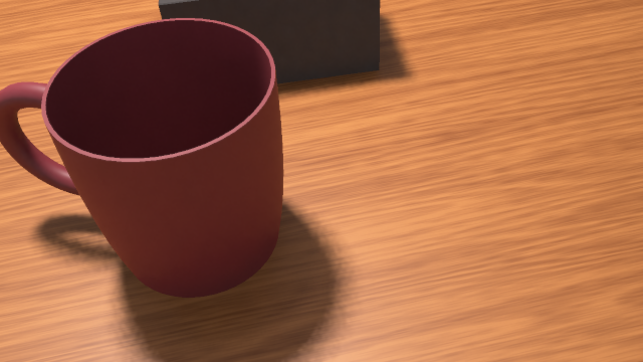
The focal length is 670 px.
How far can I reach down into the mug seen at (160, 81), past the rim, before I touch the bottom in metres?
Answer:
0.079
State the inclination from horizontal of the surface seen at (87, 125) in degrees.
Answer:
88
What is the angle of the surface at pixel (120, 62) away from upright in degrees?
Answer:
1
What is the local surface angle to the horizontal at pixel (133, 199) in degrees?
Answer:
89
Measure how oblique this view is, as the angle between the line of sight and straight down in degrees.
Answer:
45
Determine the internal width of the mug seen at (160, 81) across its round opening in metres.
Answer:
0.078
